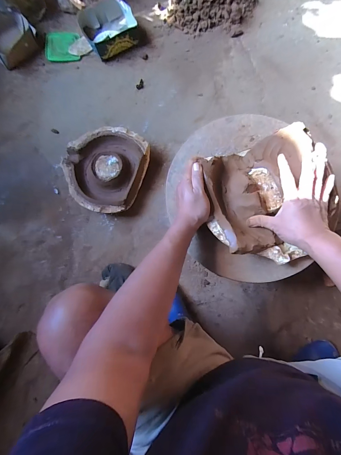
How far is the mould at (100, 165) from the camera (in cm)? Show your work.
Edge pixels: (60, 164), (148, 164)
True span ~ 31.0 cm
Span in pixels = 148 - 60 = 88 px
Focal length ~ 230 px
Depth = focal length * true span / span in pixels = 230 * 31.0 / 88 = 81.0 cm
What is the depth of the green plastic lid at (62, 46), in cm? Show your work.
Edge pixels: (45, 56), (80, 56)
True span ~ 14.2 cm
Span in pixels = 80 - 45 = 35 px
Depth = focal length * true span / span in pixels = 230 * 14.2 / 35 = 93.3 cm
